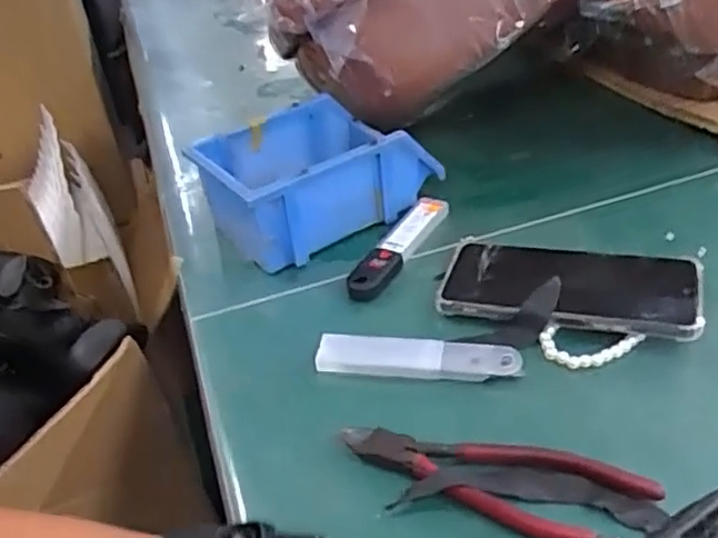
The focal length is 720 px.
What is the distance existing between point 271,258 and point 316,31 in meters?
0.190

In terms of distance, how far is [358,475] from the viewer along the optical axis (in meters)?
0.408

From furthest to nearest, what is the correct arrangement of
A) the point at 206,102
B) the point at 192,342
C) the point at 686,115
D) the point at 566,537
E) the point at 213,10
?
the point at 213,10 > the point at 206,102 > the point at 686,115 > the point at 192,342 > the point at 566,537

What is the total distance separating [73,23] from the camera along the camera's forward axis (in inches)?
43.02

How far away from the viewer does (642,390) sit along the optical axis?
437mm

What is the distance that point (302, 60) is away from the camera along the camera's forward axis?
0.681 meters

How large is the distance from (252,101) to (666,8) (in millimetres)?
495

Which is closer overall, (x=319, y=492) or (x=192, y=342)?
(x=319, y=492)

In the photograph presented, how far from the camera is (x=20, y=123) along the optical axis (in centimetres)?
114.5

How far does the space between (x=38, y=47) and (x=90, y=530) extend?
0.976m

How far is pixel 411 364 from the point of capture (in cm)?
45.9

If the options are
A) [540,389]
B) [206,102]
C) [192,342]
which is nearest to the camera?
[540,389]

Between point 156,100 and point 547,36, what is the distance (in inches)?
22.69

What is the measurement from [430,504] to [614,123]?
1.538ft

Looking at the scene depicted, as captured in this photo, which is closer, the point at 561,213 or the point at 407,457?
the point at 407,457

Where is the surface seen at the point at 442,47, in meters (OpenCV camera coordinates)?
(0.074, -0.196, 0.638)

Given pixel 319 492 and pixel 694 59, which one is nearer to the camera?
pixel 319 492

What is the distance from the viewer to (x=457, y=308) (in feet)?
1.619

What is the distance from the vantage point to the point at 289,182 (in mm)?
531

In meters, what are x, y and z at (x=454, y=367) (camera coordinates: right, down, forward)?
(0.060, 0.062, 0.453)

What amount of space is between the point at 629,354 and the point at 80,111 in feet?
3.201

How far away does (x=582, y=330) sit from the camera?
1.521ft

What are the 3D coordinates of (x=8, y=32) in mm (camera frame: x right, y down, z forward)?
(-518, -349, 1067)
